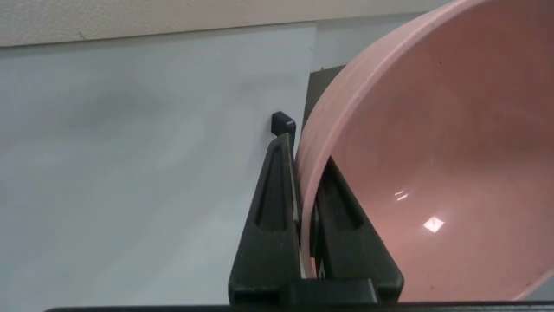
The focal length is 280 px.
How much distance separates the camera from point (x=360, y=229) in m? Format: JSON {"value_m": 0.078}
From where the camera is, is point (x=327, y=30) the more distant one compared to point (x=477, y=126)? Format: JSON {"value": true}
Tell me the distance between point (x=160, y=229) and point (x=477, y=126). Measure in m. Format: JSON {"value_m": 0.232}
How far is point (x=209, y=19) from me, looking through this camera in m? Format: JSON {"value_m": 0.165}
